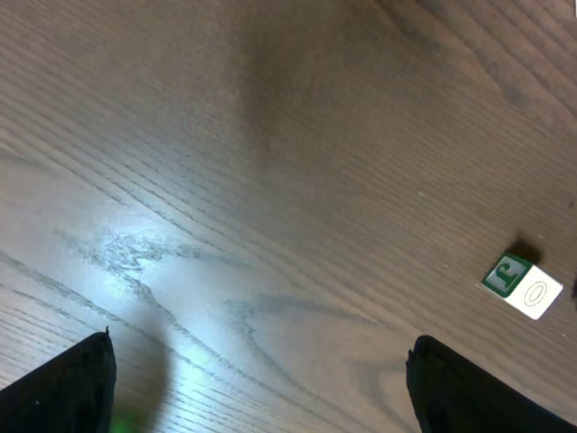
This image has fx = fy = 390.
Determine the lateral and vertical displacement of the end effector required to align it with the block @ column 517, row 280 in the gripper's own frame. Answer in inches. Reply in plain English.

It's 6.9 inches right and 3.3 inches down in the gripper's frame.

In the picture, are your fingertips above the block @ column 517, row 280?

No.

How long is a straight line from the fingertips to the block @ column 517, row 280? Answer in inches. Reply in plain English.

The block @ column 517, row 280 is 9.6 inches away.

